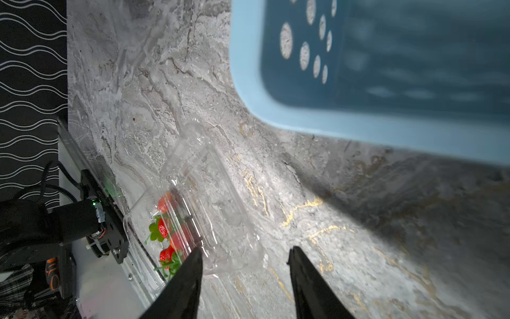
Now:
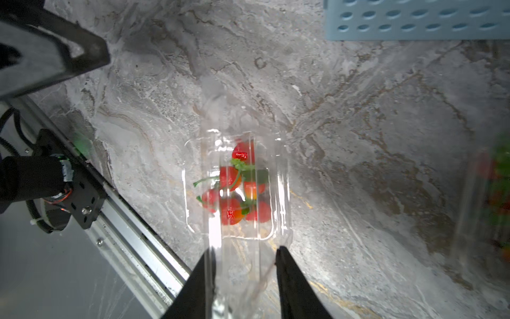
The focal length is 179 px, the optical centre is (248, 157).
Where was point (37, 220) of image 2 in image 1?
[91, 245]
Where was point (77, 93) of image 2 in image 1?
[99, 139]
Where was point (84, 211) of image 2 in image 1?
[114, 251]
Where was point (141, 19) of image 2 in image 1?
[131, 68]
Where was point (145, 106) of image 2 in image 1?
[145, 161]
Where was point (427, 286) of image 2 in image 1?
out of view
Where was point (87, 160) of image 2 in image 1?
[114, 202]
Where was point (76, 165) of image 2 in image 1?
[106, 207]
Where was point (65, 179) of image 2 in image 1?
[99, 221]
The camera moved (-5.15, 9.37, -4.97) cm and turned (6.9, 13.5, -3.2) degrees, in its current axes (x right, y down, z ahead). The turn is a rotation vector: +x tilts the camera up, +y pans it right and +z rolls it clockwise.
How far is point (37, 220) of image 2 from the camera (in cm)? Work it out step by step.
Same point in image 1: (91, 245)
Lens distortion: small, but non-square pixels can throw off triangulation
Depth ≈ 33.2 cm
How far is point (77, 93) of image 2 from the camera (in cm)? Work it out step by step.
Same point in image 1: (99, 139)
Lens distortion: small
Without the rotation = (99, 139) rotated by (-6.9, -13.5, 3.2) degrees = (11, 147)
Disparity in x = 11 - 77 = -66 px
Pixels from centre = 11 - 248 = -237 px
Depth = (focal length * move right - pixels from centre * move ahead) / disparity = (179 * (-5.15) - (-237) * (-4.97)) / (-66) = (-921.85 - 1177.89) / (-66) = -2099.74 / (-66) = 31.8 cm
